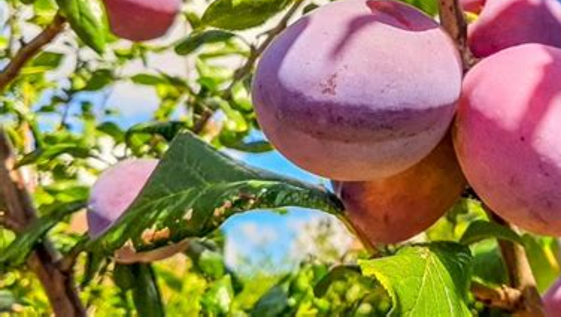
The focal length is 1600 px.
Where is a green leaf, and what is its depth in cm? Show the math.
Pixel: (202, 198)
Edge pixels: (88, 245), (333, 195)
Apparent size = sqrt((333 - 88)^2 + (245 - 195)^2) = 250 px
Actual size ≈ 5.7 cm
Depth = focal length * actual size / apparent size = 1600 * 5.7 / 250 = 36.5 cm
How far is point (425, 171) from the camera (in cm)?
35.3
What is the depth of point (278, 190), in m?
0.363
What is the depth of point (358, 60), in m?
0.333
